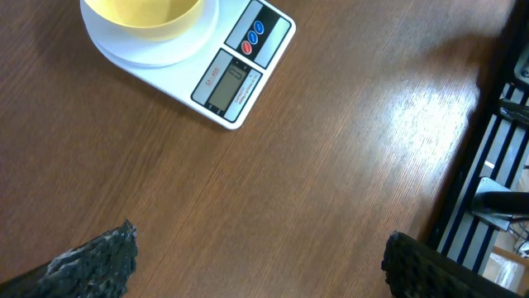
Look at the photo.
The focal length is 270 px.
<question>Relative to my gripper, is the scale located at (210, 67) on the left or the right?</question>
<answer>Left</answer>
<question>how far till the fingertips are even with the scale located at (210, 67)
Give it in millimeters.</question>
<answer>233 mm</answer>
<question>How far vertically does the scale located at (210, 67) sit from the gripper's forward line, in the gripper's own frame, in millimeters?</question>
<answer>Up 23 mm</answer>
